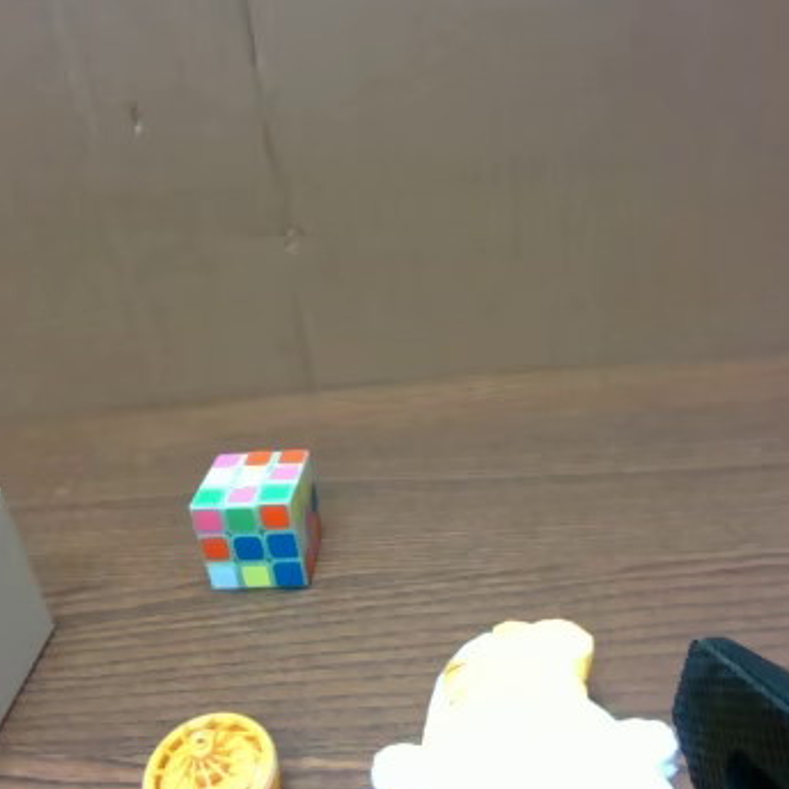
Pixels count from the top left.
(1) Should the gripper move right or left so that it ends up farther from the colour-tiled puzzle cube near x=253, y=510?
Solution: Right.
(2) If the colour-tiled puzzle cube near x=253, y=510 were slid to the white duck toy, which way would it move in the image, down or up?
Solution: Down.
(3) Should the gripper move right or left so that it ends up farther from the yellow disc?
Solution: Right.
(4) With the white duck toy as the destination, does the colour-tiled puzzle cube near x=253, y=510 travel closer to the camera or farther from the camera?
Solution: Closer.
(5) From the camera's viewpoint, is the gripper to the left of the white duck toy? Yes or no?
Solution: Yes.
